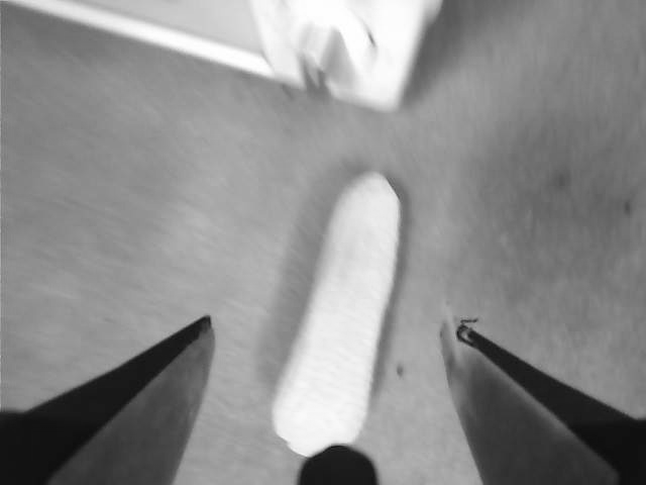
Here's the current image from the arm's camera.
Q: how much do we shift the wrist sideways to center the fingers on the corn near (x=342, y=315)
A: 0.2 inches right
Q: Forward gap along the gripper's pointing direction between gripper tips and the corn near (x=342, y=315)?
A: ~2.6 inches
